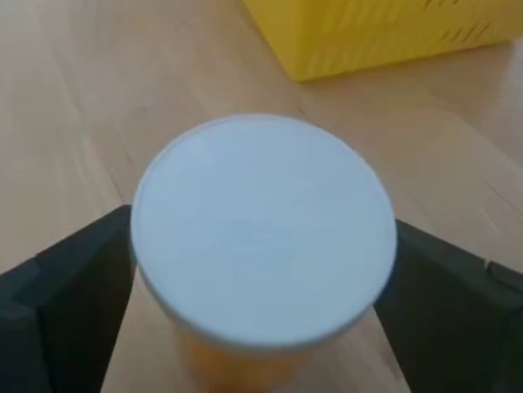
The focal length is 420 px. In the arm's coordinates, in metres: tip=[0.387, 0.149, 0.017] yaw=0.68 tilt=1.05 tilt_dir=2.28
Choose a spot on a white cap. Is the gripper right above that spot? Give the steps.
White cap: at (264, 222)
Spot straight below the gripper: (250, 232)
Error right in the picture ≈ 0.000 m
Error up in the picture ≈ -0.017 m (measured parallel to the ground, though from here the point appears above the landing spot)
Picture right, in the arm's axes = (cos(yaw), sin(yaw)) = (cos(0.68), sin(0.68)) = (0.778, 0.629)
Picture up, in the arm's axes = (-sin(yaw), cos(yaw)) = (-0.629, 0.778)
Move = error right × picture right + error up × picture up = 0.000 × (0.778, 0.629) + (-0.017) × (-0.629, 0.778) = (0.011, -0.013) m
New position = tip + move = (0.387, 0.149) + (0.011, -0.013) = (0.398, 0.136) m
Length of the move = √(0.011² + (-0.013)²) = 0.017 m
Lined up (within 0.02 m)? 0.017 < 0.02, so yes
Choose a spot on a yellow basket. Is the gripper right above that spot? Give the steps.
Yellow basket: at (366, 0)
Spot straight below the gripper: (250, 232)
Error right in the picture ≈ 0.046 m
Error up in the picture ≈ 0.086 m
Picture right, in the arm's axes = (cos(yaw), sin(yaw)) = (cos(0.68), sin(0.68)) = (0.778, 0.629)
Picture up, in the arm's axes = (-sin(yaw), cos(yaw)) = (-0.629, 0.778)
Move = error right × picture right + error up × picture up = 0.046 × (0.778, 0.629) + 0.086 × (-0.629, 0.778) = (-0.018, 0.096) m
New position = tip + move = (0.387, 0.149) + (-0.018, 0.096) = (0.369, 0.245) m
Length of the move = √((-0.018)² + 0.096²) = 0.098 m
Lined up (within 0.02 m)? 0.098 ≥ 0.02, so no
